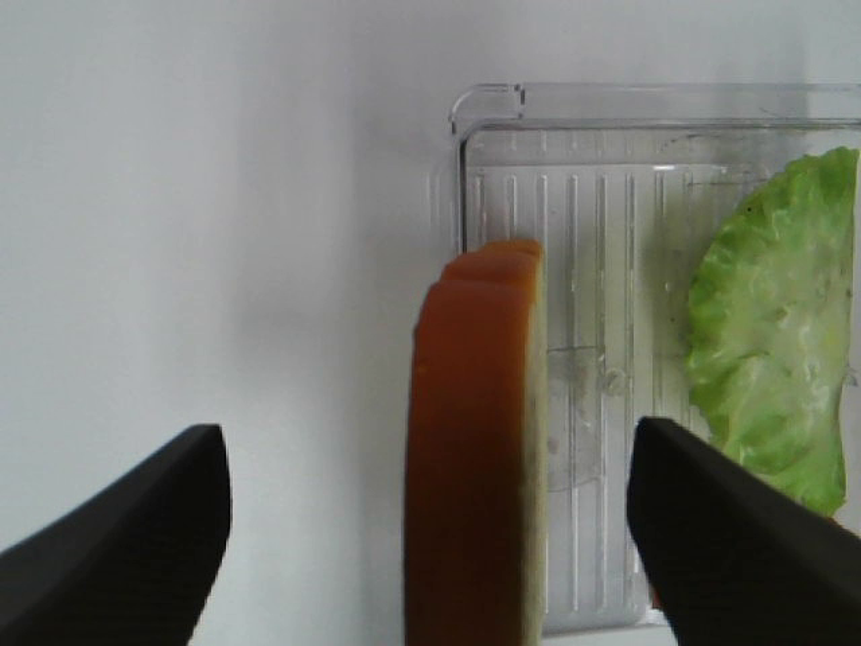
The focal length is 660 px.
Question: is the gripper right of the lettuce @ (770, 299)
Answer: nope

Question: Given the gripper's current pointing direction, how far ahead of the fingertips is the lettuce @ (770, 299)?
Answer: That'd be 7.8 centimeters.

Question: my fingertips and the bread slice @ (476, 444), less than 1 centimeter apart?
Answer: nope

